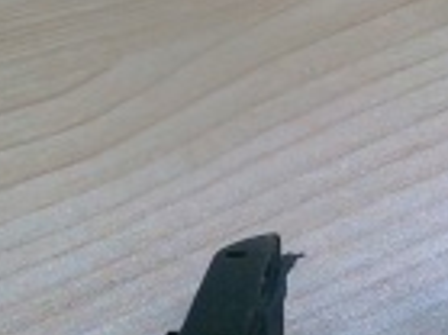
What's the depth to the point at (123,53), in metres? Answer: ~0.157 metres
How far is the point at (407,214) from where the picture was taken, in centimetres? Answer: ~12.3 centimetres
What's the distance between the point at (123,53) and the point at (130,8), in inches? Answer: ~0.6 inches
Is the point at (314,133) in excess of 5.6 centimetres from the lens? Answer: yes
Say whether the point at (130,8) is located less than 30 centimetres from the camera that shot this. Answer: yes
